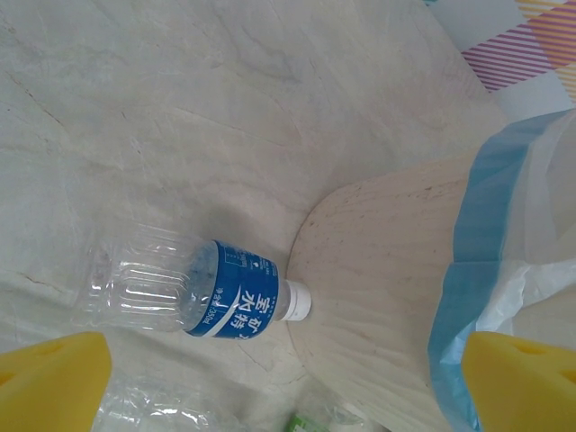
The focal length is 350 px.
If you measured the blue-labelled bottle with a tape, what would you get along its longest side in centimeters?
15.7
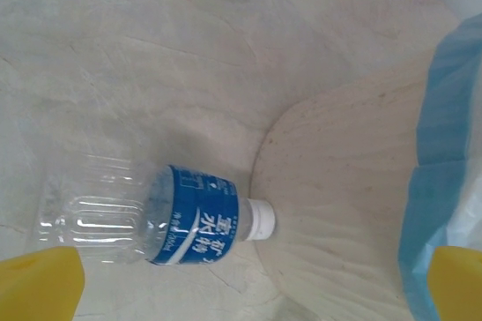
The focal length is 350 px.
If you measured the white bottle at x=122, y=212 with a tape, what would you get along its longest side in centimeters?
16.0
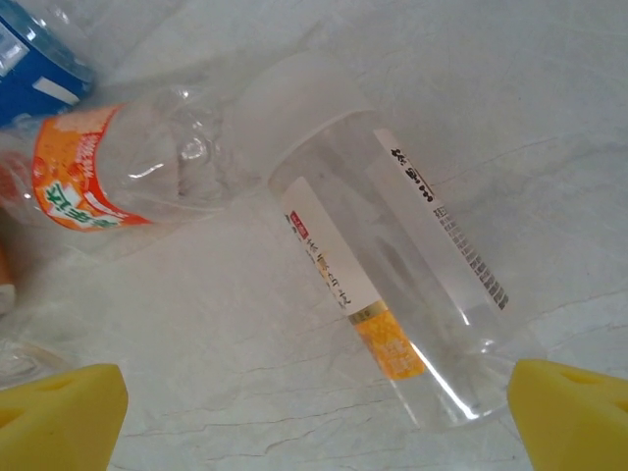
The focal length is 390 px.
If you measured the bottle at x=426, y=304 with a tape, what would you get along its longest side in centimeters?
15.3
